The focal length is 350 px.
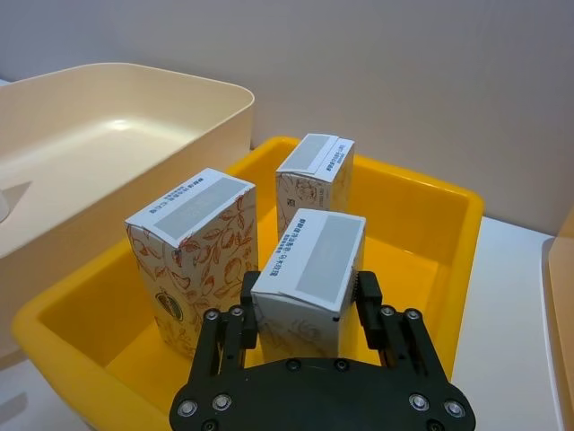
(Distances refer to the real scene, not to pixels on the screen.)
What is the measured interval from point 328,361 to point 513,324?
0.20 meters

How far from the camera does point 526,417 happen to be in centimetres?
20.6

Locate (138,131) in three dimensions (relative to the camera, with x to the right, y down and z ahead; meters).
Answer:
(-0.199, -0.111, 0.465)

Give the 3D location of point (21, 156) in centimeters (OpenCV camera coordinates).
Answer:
(-30.1, -6.6, 39.3)

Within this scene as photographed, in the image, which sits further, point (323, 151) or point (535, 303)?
point (535, 303)

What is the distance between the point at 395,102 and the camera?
0.34 metres

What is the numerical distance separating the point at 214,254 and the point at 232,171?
0.334ft

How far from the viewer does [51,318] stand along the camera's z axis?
0.540ft

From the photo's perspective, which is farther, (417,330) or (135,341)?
(135,341)

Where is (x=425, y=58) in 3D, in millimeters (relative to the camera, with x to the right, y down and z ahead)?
(122, -140, 312)

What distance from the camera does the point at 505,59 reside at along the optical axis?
287mm

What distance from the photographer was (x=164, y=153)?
42.7cm

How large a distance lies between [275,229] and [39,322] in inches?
7.60

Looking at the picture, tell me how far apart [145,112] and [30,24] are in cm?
24.9

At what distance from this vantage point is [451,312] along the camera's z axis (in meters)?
0.17

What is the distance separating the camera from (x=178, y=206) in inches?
6.86

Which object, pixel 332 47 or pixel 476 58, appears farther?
pixel 332 47

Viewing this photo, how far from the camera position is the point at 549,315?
0.26m

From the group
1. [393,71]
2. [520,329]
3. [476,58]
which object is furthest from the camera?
[393,71]

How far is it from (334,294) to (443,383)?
1.89 inches

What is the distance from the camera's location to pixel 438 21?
0.29 metres

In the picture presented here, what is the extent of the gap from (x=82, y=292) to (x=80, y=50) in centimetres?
47.4

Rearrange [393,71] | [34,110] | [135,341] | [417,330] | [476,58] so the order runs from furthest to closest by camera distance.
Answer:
[34,110]
[393,71]
[476,58]
[135,341]
[417,330]
